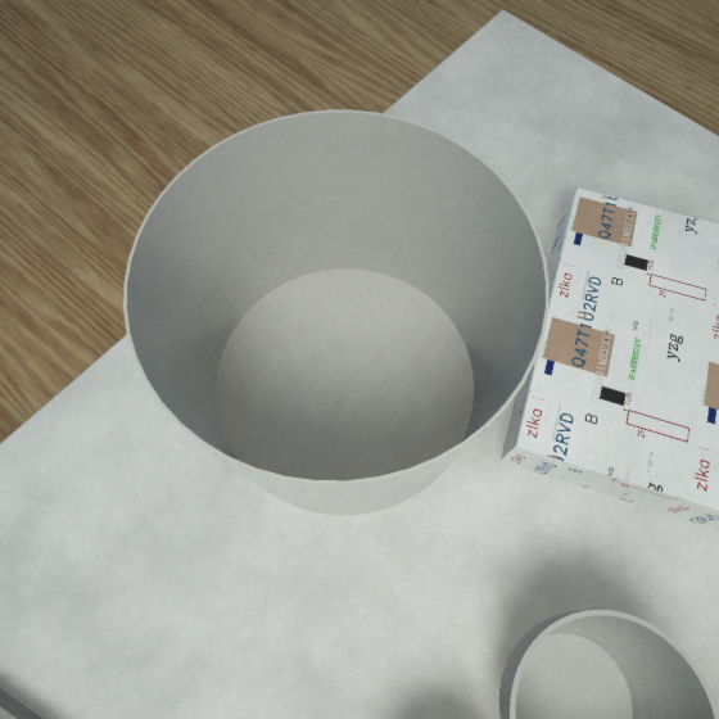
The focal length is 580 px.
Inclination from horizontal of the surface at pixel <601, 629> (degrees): 74
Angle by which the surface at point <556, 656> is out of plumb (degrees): 90
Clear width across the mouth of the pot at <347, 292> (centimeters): 19
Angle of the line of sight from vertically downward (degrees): 22
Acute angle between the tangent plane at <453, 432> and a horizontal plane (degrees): 0
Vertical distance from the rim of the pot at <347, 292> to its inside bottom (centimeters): 15
